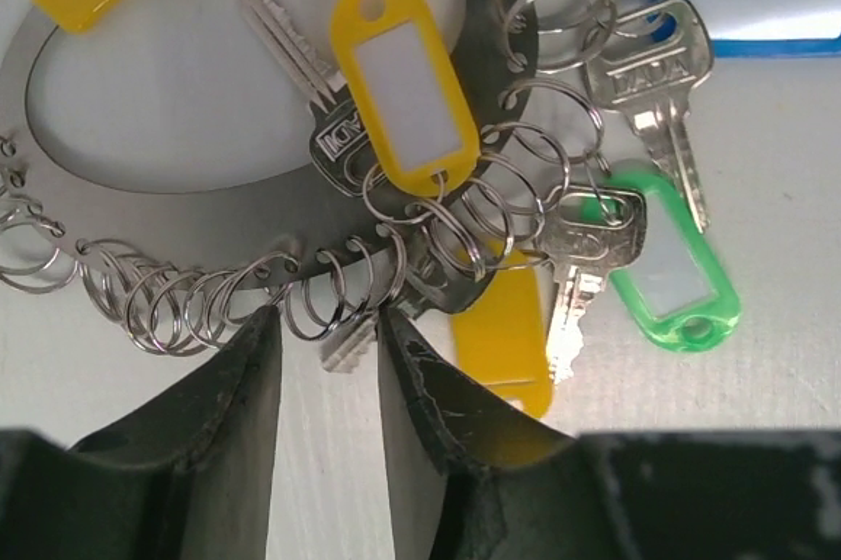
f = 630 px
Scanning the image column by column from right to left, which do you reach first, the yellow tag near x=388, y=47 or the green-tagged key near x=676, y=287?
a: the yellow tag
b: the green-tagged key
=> b
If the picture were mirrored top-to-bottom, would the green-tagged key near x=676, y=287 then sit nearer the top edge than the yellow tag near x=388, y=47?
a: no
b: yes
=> b
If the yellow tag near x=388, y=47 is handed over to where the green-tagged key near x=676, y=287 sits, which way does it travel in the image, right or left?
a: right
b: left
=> a
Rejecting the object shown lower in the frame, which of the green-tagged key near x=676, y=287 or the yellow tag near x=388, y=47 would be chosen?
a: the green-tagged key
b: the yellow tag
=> b
